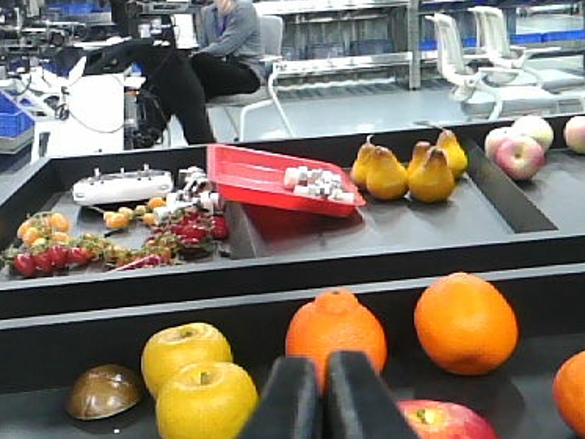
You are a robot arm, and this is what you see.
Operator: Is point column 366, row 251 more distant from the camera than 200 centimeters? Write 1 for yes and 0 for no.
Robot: 0
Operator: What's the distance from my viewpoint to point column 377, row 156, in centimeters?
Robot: About 131.2 centimeters.
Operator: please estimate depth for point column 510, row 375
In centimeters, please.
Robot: Depth: 74.0 centimeters.
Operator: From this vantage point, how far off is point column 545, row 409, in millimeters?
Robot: 678 millimeters, roughly.
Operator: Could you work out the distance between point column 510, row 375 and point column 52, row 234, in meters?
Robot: approx 0.728 meters
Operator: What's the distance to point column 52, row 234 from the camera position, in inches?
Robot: Somewhere near 46.4 inches.
